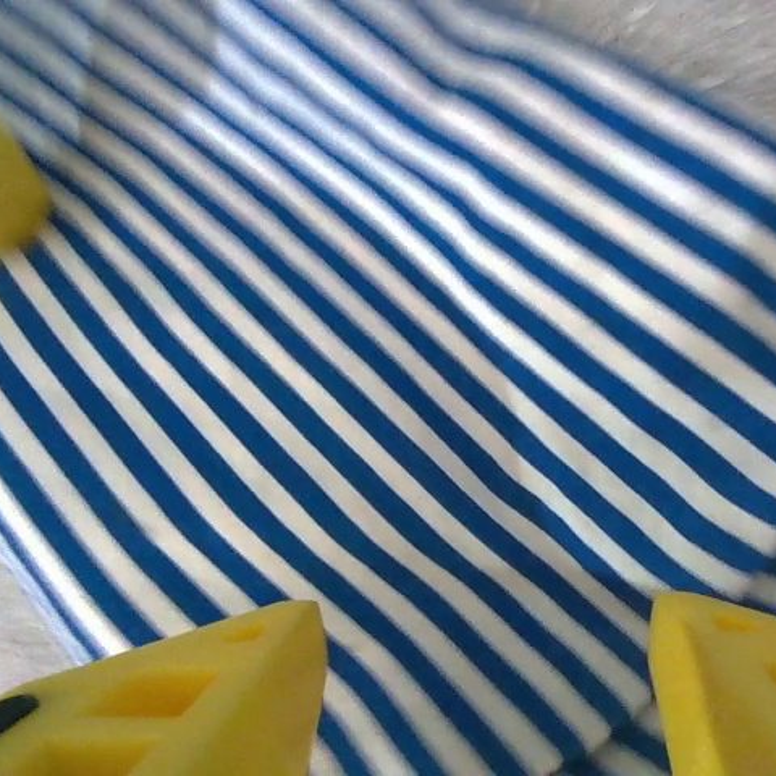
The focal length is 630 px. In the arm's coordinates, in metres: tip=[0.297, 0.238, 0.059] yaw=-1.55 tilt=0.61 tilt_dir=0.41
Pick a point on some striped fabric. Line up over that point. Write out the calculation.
Striped fabric: at (411, 319)
Where the gripper would land: (538, 577)
Error right in the image ≈ -0.027 m
Error up in the image ≈ 0.058 m
Image right, in the arm's axes = (cos(yaw), sin(yaw)) = (cos(-1.55), sin(-1.55)) = (0.021, -1.000)
Image up, in the arm's axes = (-sin(yaw), cos(yaw)) = (1.000, 0.021)
Move = error right * image right + error up * image up = -0.027 * (0.021, -1.000) + 0.058 * (1.000, 0.021) = (0.057, 0.028) m
New position = tip + move = (0.297, 0.238) + (0.057, 0.028) = (0.354, 0.266) m
Length of the move = sqrt(0.057^2 + 0.028^2) = 0.064 m
Lined up already (within 0.02 m)? 0.064 >= 0.02, so no
